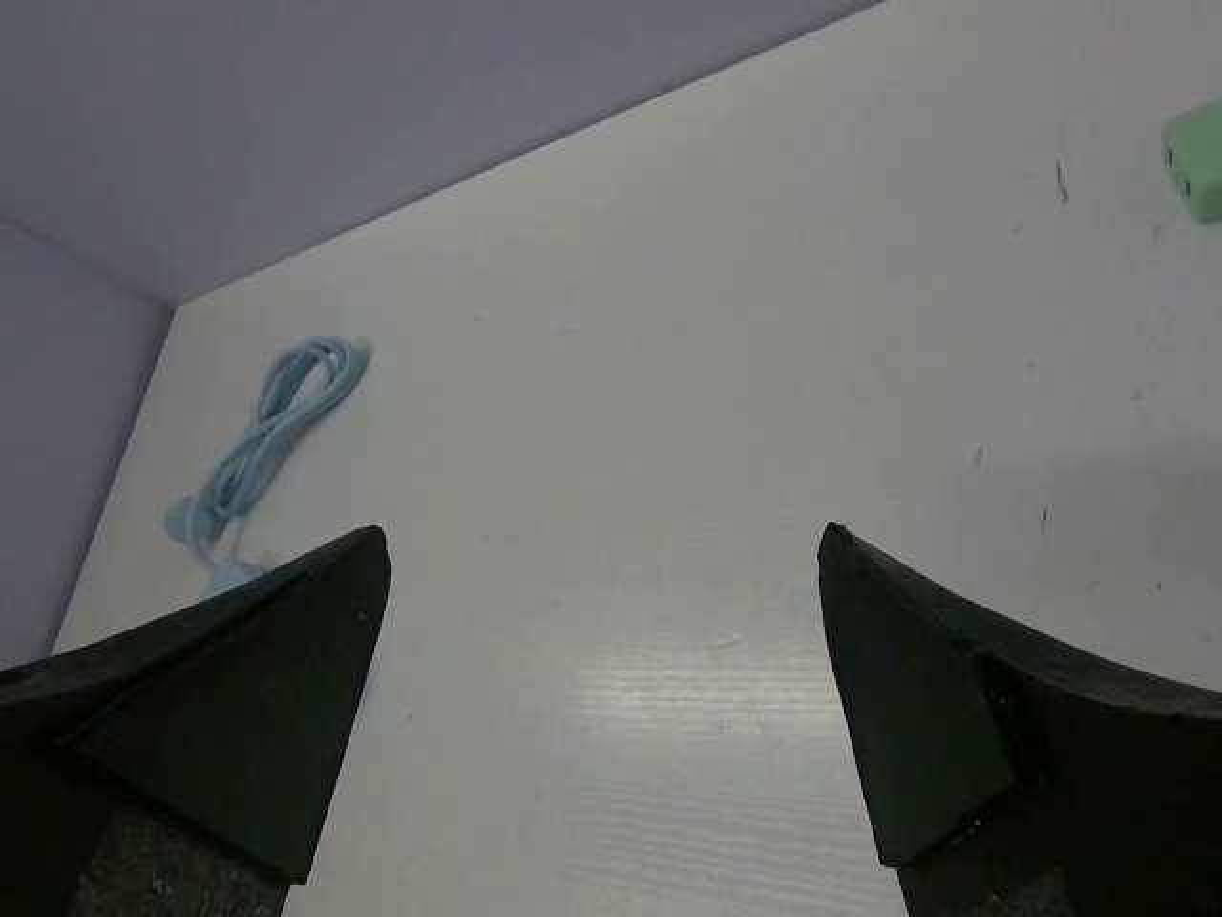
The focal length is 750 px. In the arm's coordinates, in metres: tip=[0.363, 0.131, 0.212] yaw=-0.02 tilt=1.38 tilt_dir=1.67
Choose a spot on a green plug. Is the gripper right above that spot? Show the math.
Green plug: pixel (1190, 134)
Going straight down, the gripper lands at: (889, 691)
Gap right in the picture ≈ 0.155 m
Gap up in the picture ≈ 0.195 m
Picture right, in the arm's axes = (cos(yaw), sin(yaw)) = (cos(-0.02), sin(-0.02)) = (1.000, -0.020)
Picture up, in the arm's axes = (-sin(yaw), cos(yaw)) = (0.020, 1.000)
Move = gap right × picture right + gap up × picture up = 0.155 × (1.000, -0.020) + 0.195 × (0.020, 1.000) = (0.159, 0.192) m
Target = tip + move = (0.363, 0.131) + (0.159, 0.192) = (0.522, 0.323) m
Length of the move = √(0.159² + 0.192²) = 0.249 m
Lined up (within 0.02 m)? 0.249 ≥ 0.02, so no
